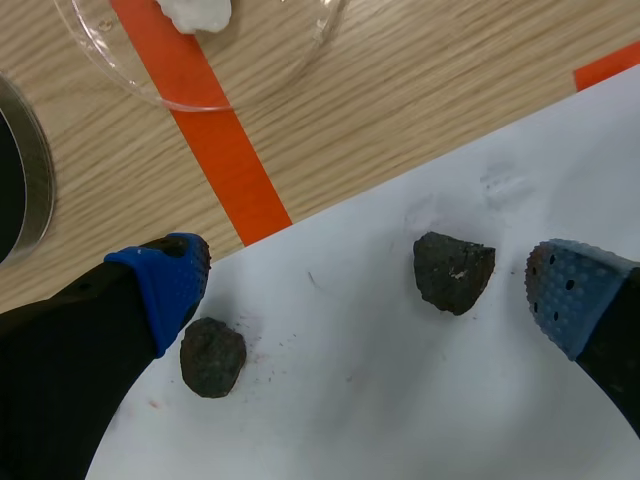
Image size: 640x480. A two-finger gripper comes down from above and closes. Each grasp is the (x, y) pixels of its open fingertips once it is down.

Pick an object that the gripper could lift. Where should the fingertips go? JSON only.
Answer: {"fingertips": [[386, 293], [524, 229]]}

